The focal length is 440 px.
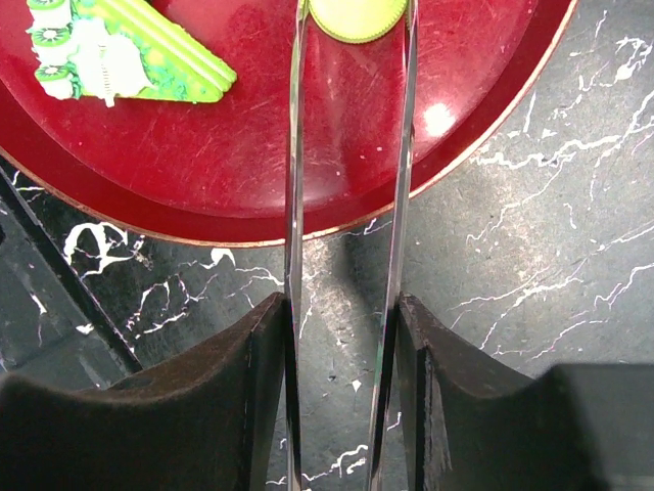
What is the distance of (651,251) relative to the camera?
19.9 cm

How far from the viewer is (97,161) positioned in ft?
0.746

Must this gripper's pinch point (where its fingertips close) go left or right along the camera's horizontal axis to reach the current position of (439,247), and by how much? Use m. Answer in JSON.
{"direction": "right", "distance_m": 0.051}

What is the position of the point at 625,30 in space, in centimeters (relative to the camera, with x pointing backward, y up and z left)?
(-18.5, 9.6, -13.2)

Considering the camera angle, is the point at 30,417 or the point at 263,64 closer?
the point at 30,417

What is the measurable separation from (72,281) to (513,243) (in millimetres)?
232

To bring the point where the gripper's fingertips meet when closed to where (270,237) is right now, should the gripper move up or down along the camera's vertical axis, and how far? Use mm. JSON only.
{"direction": "up", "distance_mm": 22}

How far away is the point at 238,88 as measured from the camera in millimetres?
211

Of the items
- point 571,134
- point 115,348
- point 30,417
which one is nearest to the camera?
point 30,417

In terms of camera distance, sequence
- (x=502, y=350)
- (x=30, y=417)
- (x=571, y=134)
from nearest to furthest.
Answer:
(x=30, y=417) → (x=571, y=134) → (x=502, y=350)

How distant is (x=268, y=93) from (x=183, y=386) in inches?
6.55

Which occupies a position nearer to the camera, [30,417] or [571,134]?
[30,417]

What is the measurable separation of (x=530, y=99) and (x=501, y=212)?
2.08 inches

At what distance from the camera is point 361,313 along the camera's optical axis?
226 millimetres

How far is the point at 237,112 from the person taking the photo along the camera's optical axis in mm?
213

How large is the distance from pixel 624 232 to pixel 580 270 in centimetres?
2.7

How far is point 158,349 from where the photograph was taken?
246 millimetres

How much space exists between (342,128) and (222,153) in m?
0.059

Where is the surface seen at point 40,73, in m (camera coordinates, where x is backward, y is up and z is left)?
(-0.181, 0.067, 0.111)

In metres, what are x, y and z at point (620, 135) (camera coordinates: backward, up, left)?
(-0.193, 0.051, -0.135)

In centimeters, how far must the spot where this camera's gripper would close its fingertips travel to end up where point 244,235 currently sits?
7.3

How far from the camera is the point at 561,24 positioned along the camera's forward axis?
16.5 cm

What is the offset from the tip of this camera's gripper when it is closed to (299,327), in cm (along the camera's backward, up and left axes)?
(-8.3, -2.4, 1.8)

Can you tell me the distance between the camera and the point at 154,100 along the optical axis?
0.219 metres

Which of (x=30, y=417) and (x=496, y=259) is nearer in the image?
(x=30, y=417)

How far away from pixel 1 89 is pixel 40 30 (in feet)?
0.234

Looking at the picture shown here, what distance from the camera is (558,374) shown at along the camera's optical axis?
34 mm
